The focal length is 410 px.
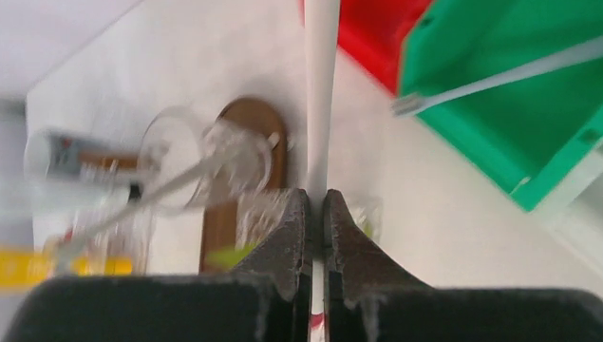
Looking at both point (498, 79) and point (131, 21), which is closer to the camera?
point (498, 79)

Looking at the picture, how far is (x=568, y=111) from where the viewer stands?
0.264m

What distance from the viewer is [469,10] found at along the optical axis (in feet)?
0.845

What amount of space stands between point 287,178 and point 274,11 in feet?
0.578

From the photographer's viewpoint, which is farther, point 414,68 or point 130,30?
point 130,30

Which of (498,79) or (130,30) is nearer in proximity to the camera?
(498,79)

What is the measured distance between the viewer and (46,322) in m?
0.033

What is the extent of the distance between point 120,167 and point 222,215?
0.486ft

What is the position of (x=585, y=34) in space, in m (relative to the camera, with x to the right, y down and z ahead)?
(0.190, -0.091, 0.257)

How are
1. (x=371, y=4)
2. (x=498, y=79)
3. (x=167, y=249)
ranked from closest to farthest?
(x=498, y=79), (x=371, y=4), (x=167, y=249)

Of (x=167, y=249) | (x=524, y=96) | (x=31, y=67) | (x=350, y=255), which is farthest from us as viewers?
(x=31, y=67)

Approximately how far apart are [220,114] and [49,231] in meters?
0.463

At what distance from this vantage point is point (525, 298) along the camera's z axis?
33mm

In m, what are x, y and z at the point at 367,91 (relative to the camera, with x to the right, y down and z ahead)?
(0.058, -0.070, 0.357)

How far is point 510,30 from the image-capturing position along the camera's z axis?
0.935 ft

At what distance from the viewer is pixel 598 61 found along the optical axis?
0.251m

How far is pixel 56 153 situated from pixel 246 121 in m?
0.270

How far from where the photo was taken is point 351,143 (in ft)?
1.200

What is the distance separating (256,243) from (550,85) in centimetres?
24.7

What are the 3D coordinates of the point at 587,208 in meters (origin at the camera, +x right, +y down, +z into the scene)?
(0.188, 0.025, 0.258)

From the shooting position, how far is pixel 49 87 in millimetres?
725

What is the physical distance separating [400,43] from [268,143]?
6.65 inches

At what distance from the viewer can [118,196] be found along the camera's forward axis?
0.499m
